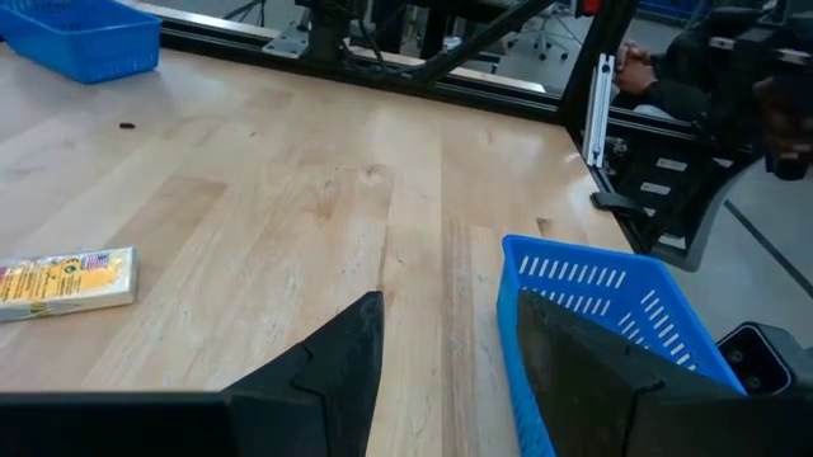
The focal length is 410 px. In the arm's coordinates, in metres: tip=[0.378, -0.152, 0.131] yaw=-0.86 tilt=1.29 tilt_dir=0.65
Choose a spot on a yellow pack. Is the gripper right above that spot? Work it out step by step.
Yellow pack: at (55, 284)
Going straight down, the gripper lands: below the picture
Error right in the picture: about -0.187 m
Error up in the picture: about 0.087 m
Picture right, in the arm's axes = (cos(yaw), sin(yaw)) = (cos(-0.86), sin(-0.86)) = (0.652, -0.758)
Picture up, in the arm's axes = (-sin(yaw), cos(yaw)) = (0.758, 0.652)
Move = error right * picture right + error up * picture up = -0.187 * (0.652, -0.758) + 0.087 * (0.758, 0.652) = (-0.056, 0.198) m
Target = tip + move = (0.378, -0.152) + (-0.056, 0.198) = (0.322, 0.046) m
Length of the move = sqrt((-0.056)^2 + 0.198^2) = 0.206 m
Lined up (within 0.02 m)? 0.206 >= 0.02, so no
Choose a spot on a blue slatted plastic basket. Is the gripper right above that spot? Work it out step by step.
Blue slatted plastic basket: at (614, 286)
Going straight down, the gripper lands: below the picture
Error right in the picture: about 0.152 m
Error up in the picture: about 0.128 m
Picture right, in the arm's axes = (cos(yaw), sin(yaw)) = (cos(-0.86), sin(-0.86)) = (0.652, -0.758)
Picture up, in the arm's axes = (-sin(yaw), cos(yaw)) = (0.758, 0.652)
Move = error right * picture right + error up * picture up = 0.152 * (0.652, -0.758) + 0.128 * (0.758, 0.652) = (0.196, -0.032) m
Target = tip + move = (0.378, -0.152) + (0.196, -0.032) = (0.574, -0.184) m
Length of the move = sqrt(0.196^2 + (-0.032)^2) = 0.199 m
Lined up (within 0.02 m)? 0.199 >= 0.02, so no
